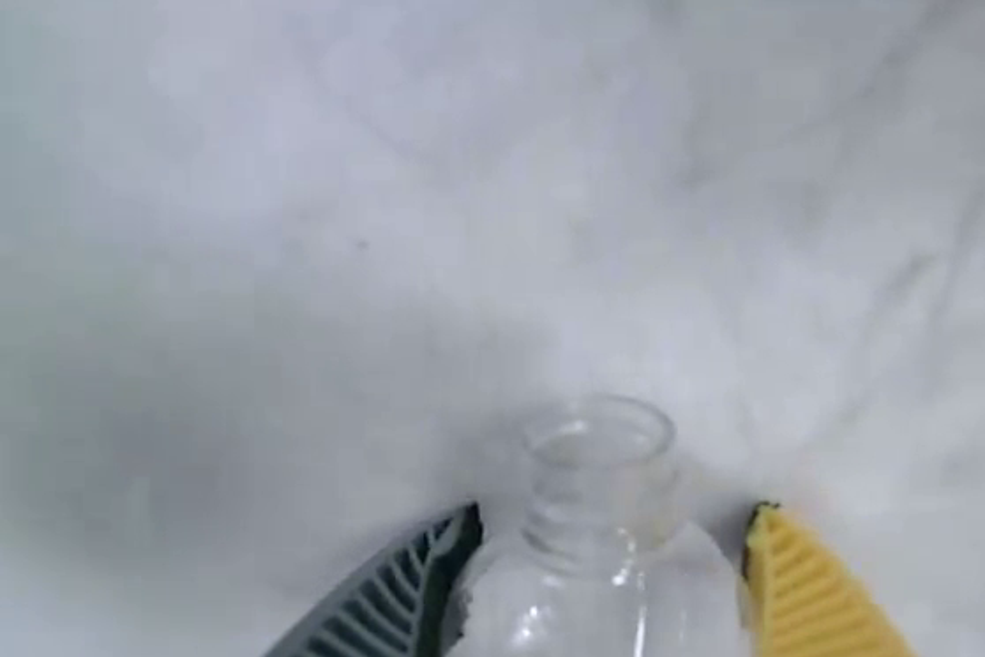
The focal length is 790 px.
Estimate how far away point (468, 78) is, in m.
0.103
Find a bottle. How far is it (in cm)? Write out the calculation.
Location: (597, 640)
Opposite edges: (447, 612), (749, 612)
Span in pixels = 749 - 447 = 302 px
Physical span ≈ 4.1 cm
Depth = focal length × physical span / span in pixels = 790 × 4.1 / 302 = 10.7 cm
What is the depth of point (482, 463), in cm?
12.7
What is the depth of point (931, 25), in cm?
9.9
